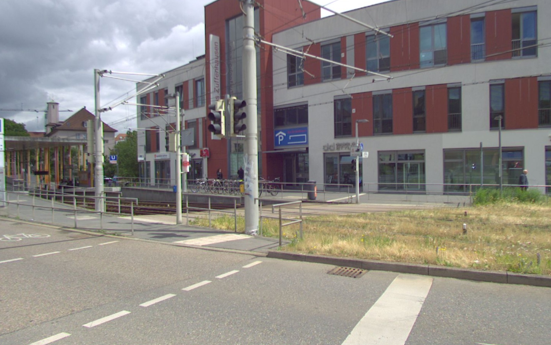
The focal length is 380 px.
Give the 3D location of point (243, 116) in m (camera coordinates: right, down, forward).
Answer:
(-0.73, -1.25, 8.83)

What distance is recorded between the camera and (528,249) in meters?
7.90

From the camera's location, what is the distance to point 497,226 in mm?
10742

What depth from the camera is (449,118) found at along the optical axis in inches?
928

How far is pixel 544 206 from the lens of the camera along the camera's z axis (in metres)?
16.1

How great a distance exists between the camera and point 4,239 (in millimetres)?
10362

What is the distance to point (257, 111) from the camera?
9635 millimetres

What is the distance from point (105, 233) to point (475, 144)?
20951mm

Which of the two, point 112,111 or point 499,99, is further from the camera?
point 499,99

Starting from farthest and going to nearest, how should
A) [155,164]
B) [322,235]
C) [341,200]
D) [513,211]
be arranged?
[155,164] → [341,200] → [513,211] → [322,235]

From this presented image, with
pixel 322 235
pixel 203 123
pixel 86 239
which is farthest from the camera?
pixel 203 123

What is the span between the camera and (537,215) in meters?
12.5

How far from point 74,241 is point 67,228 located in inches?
117

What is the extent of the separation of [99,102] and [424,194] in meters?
16.1

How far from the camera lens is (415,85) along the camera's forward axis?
79.6 feet

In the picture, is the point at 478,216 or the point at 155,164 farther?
the point at 155,164

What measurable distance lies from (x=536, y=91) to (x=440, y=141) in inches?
224

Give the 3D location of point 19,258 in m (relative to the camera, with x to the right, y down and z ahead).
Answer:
(-5.11, 1.66, 7.67)

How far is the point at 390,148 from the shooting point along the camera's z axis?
2506 cm

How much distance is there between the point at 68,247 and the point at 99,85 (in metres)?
9.48

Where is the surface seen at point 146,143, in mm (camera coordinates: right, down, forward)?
(-15554, -3435, 46167)

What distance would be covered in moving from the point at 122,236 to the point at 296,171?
21.2 m
